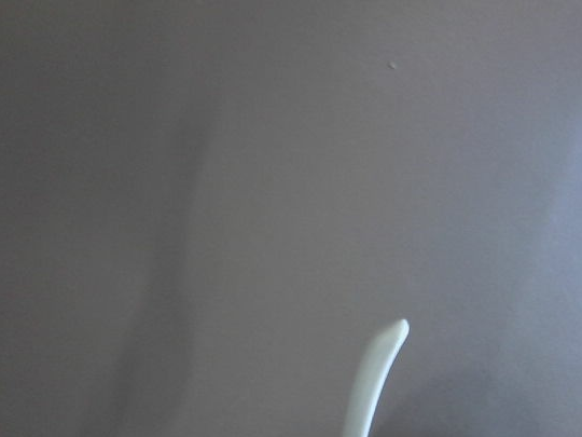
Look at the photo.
Query: the depth at the point at (128, 171)?
Result: 241 millimetres
Query: the depth at the point at (395, 401)?
Result: 287 millimetres
Query: the depth at the point at (460, 382)?
Result: 301 millimetres
Query: the depth at the point at (348, 357)?
Result: 277 millimetres
Query: the depth at the point at (291, 364)?
Result: 267 millimetres
Query: the depth at the point at (221, 284)?
Result: 255 millimetres
Query: Between the point at (348, 357) and the point at (291, 364), how far is it?
Result: 34 millimetres
